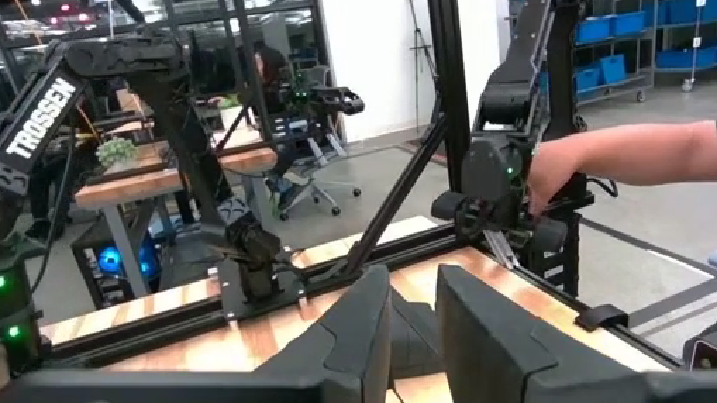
[request] Where along the depth axis is the spot at pixel (458,114), counting from the camera? In m, please. A rough figure will do. Answer in a sentence.
[reply] The depth at the spot at pixel (458,114) is 0.77 m.
[request] Distance of the spot at pixel (471,326) from camera < 0.04 m? Reply YES or NO.
[reply] NO
[request] What's the camera depth reading for the spot at pixel (14,244)? In m, please. A rough figure will do. Answer in a sentence.
[reply] The picture puts the spot at pixel (14,244) at a depth of 0.47 m.
[request] Farther one, the spot at pixel (231,298) or the spot at pixel (300,257)? Answer in a sentence.
[reply] Depth comparison of the spot at pixel (231,298) and the spot at pixel (300,257): the farther is the spot at pixel (300,257).
